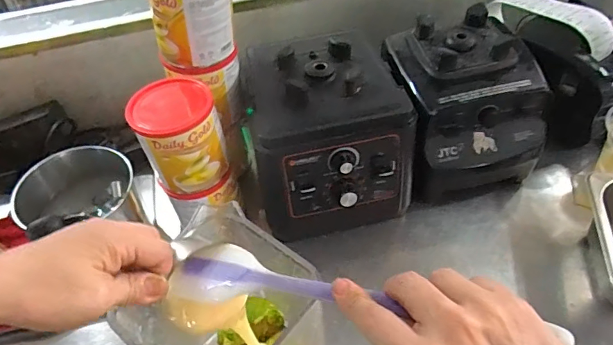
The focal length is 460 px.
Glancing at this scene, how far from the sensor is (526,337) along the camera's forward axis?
0.735 ft

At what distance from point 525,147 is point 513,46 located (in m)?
0.14

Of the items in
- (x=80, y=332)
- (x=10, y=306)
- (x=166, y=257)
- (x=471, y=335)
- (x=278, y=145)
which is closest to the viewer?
(x=471, y=335)

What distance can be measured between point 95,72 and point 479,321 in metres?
0.74

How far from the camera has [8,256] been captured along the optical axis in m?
0.26

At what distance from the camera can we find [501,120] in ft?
1.99

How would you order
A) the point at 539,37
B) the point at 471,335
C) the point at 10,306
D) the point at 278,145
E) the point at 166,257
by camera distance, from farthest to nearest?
the point at 539,37
the point at 278,145
the point at 166,257
the point at 10,306
the point at 471,335

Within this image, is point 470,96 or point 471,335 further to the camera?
point 470,96

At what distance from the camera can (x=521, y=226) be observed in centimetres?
66.1

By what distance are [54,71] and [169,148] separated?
365mm

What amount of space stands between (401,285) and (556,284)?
520 mm

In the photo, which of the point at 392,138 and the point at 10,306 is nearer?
the point at 10,306

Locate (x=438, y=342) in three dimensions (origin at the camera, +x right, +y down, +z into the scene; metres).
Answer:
(0.062, 0.080, 0.215)

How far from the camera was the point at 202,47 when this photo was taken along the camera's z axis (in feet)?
1.83

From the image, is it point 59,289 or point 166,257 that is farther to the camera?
point 166,257

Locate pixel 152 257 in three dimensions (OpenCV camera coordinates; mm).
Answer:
(-101, 56, 301)

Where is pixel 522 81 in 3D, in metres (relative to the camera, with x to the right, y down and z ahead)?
(0.280, -0.118, 0.593)

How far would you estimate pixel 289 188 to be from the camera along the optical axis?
578mm

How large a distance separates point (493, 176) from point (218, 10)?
0.44 meters

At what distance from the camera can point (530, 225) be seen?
0.66m

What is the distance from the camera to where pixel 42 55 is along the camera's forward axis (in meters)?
0.73

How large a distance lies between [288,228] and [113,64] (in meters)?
0.42

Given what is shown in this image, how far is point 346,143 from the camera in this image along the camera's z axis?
0.56m
